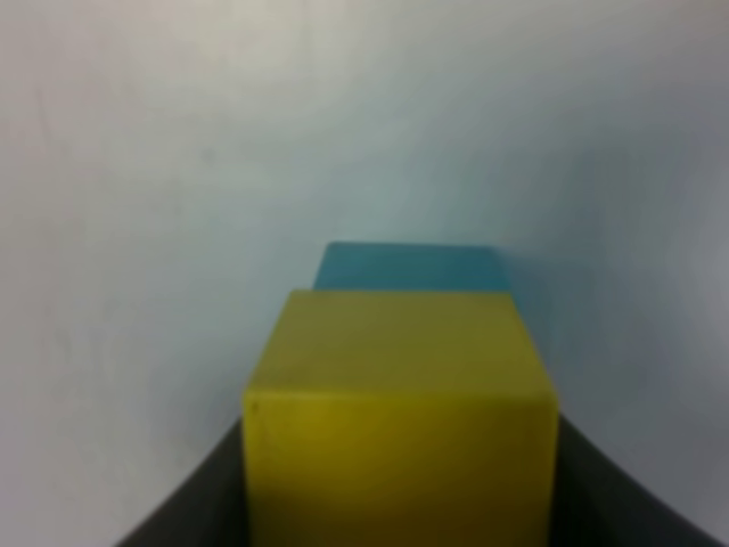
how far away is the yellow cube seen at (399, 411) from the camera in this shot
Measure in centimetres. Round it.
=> Roughly 10 cm from the viewpoint.
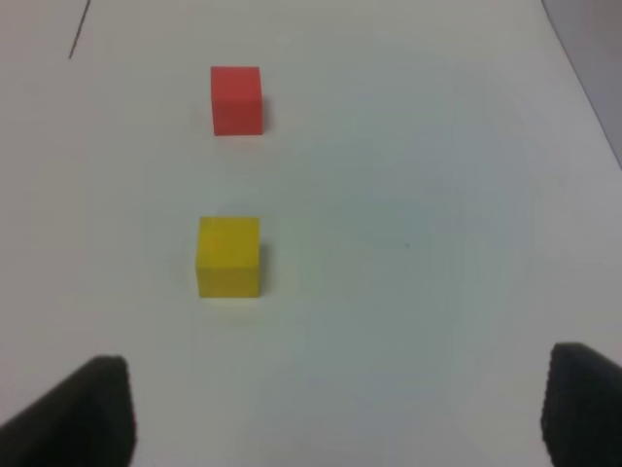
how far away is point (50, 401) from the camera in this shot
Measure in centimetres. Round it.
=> Roughly 10 cm from the viewpoint.
